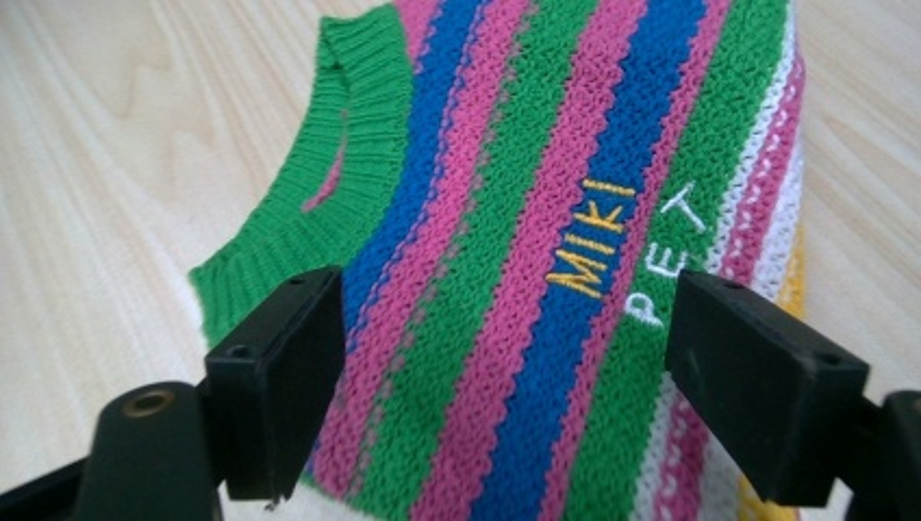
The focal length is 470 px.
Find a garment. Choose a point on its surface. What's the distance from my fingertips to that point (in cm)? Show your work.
Where the fingertips would meet: pixel (497, 287), depth ≈ 11.2 cm
Garment: pixel (546, 153), depth ≈ 13.0 cm
Ahead = object depth - fingertip depth = 13.0 - 11.2 = 1.8 cm
Right of the fingertips ≈ 1.5 cm
Down from the fingertips ≈ -3.6 cm
Straight-line distance = √(ahead² + right² + down²) = √(1.8² + 1.5² + (-3.6)²) = 4.3 cm
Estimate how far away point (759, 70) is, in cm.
11.3
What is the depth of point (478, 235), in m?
0.130
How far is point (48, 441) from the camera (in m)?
0.137
